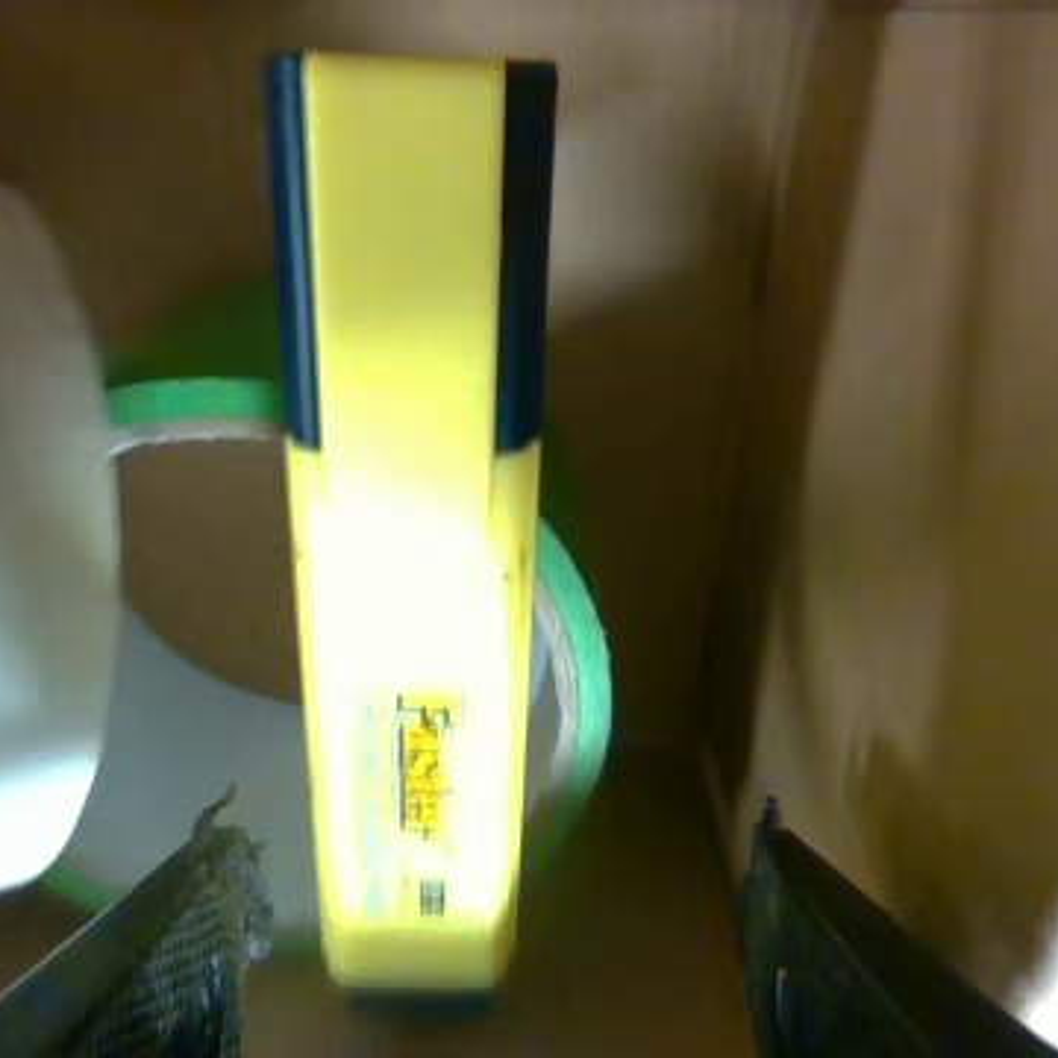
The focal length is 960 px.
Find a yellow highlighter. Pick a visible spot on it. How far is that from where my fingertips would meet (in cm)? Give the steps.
Where the fingertips would meet: at (497, 876), depth: about 9.5 cm
Yellow highlighter: at (407, 136), depth: about 7.1 cm
Ahead = object depth - fingertip depth = 7.1 - 9.5 = -2.4 cm
Right of the fingertips: about -0.7 cm
Down from the fingertips: about -6.4 cm
Straight-line distance = sqrt(ahead^2 + right^2 + down^2) = sqrt((-2.4)^2 + (-0.7)^2 + (-6.4)^2) = 6.9 cm
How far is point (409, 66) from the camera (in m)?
0.070
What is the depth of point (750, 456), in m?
0.160
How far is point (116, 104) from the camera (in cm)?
13.4
